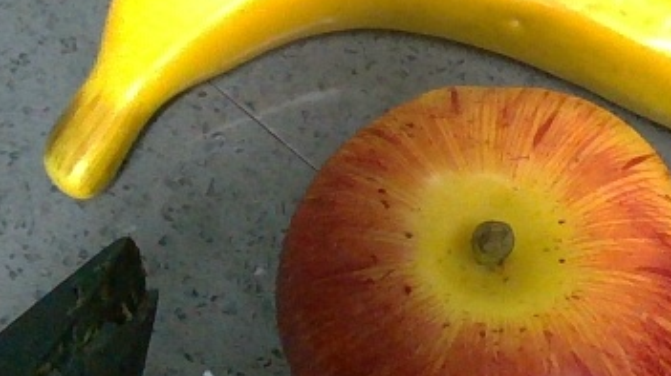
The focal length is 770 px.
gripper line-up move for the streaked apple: right by 0.006 meters; down by 0.007 meters
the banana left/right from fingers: right by 0.018 meters
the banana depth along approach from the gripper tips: 0.084 meters
